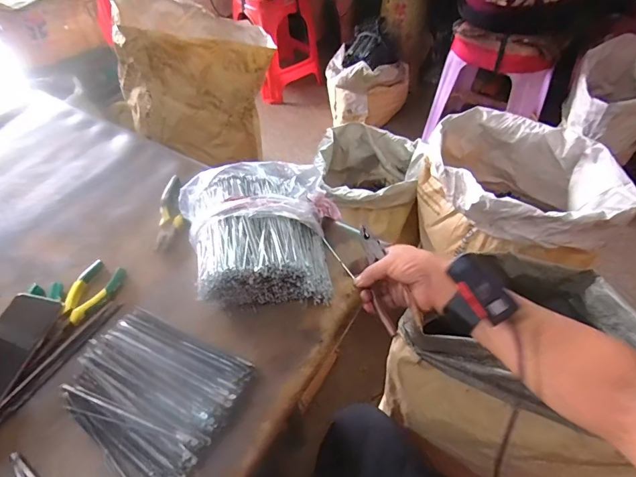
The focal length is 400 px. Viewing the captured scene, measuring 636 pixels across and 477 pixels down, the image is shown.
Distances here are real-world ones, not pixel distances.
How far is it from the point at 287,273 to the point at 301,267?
20 millimetres

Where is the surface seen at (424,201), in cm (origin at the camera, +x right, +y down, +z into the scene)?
(22.6, -7.9, 84.6)

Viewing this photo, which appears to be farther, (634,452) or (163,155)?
(163,155)

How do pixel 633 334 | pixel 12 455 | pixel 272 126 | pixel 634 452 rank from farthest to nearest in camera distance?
pixel 272 126 → pixel 633 334 → pixel 12 455 → pixel 634 452

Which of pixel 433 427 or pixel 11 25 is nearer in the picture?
pixel 433 427

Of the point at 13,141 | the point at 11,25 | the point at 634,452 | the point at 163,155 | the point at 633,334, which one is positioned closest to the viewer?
the point at 634,452

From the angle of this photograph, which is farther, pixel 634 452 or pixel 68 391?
pixel 68 391

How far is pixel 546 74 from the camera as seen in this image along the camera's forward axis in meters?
1.45

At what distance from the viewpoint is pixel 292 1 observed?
175.0cm

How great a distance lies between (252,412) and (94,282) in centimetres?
30.8

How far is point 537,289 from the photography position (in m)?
0.68

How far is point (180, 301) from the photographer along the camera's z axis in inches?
21.61

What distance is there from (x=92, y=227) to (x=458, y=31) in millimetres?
1304

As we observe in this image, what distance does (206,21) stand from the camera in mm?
1131

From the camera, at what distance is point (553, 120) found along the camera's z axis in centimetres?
162.1

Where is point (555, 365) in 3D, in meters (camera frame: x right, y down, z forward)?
(0.216, 0.115, 0.361)

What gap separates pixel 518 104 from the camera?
146.9 cm

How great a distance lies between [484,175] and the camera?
1.05 metres

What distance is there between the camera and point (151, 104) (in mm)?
1080

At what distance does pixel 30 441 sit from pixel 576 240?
0.83 metres

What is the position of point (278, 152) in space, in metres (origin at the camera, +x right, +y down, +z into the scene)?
(-0.172, -0.374, 1.734)

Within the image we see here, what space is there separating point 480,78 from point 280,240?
2.02 meters

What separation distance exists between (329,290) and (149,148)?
46.8 centimetres
